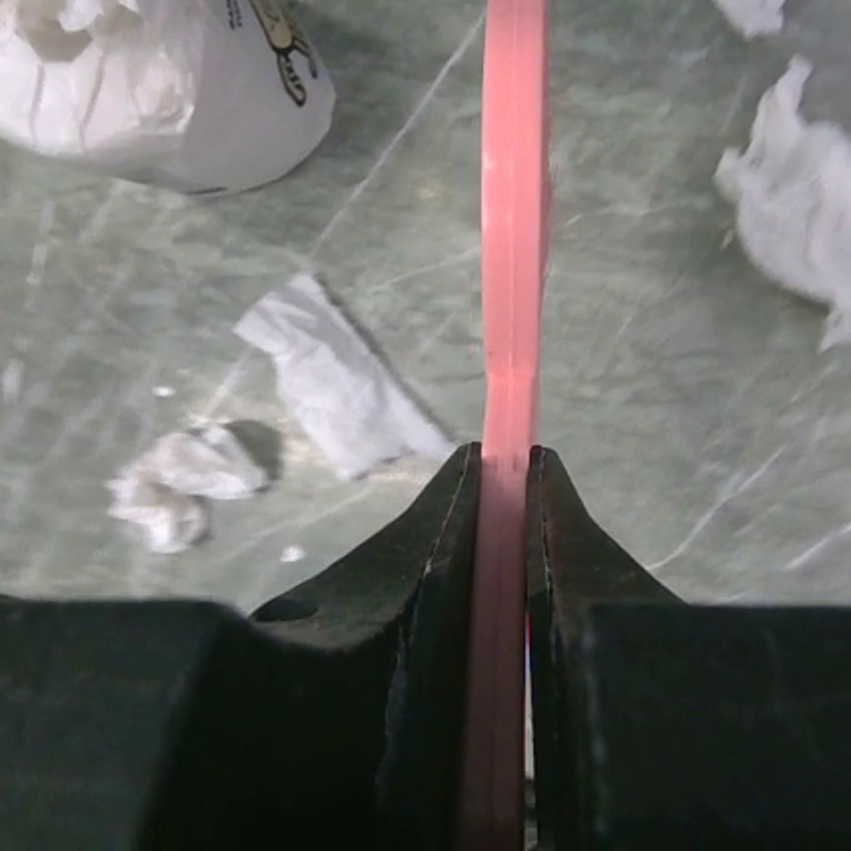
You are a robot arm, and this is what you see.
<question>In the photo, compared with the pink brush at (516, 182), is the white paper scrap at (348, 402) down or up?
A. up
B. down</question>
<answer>B</answer>
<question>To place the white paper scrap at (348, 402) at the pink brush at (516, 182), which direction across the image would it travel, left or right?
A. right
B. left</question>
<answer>A</answer>
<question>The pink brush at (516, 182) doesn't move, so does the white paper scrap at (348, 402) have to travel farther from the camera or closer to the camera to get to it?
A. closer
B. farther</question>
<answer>A</answer>
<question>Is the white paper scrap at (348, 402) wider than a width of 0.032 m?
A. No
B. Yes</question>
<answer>B</answer>
